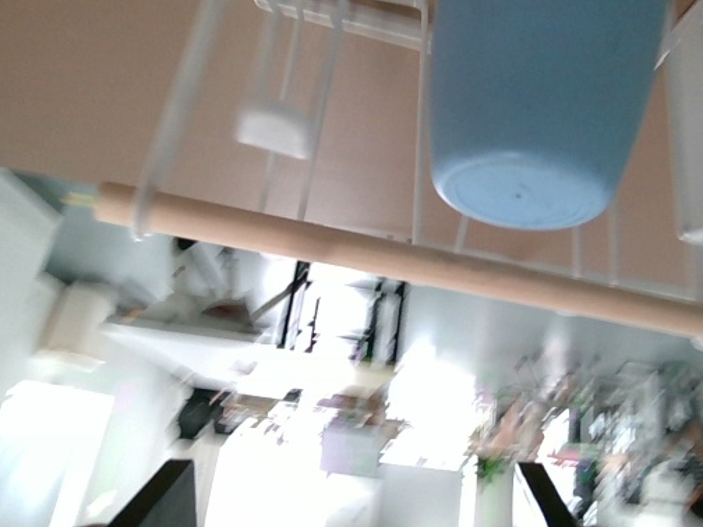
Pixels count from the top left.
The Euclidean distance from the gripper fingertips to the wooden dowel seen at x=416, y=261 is 2.8 inches.
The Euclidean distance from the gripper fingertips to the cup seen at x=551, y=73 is 5.3 inches.
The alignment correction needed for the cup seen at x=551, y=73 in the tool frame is 2.3 inches to the right and 4.8 inches up.
